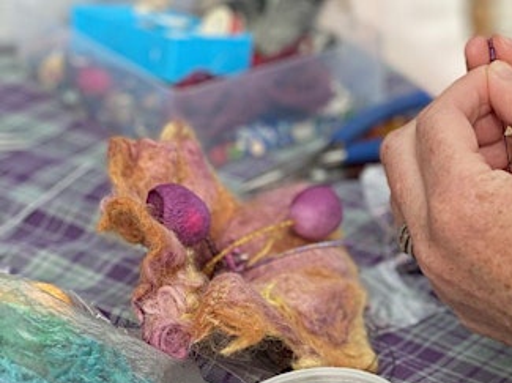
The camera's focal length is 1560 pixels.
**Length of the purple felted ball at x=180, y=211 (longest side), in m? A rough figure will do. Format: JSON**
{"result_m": 0.03}

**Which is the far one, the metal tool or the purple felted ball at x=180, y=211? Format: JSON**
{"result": "metal tool"}

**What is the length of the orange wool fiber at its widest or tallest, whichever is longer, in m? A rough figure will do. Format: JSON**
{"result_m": 0.14}

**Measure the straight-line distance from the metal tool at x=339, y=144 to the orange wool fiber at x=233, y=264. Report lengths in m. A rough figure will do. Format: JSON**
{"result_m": 0.18}

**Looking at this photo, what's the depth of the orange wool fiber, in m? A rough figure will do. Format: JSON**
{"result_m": 0.65}

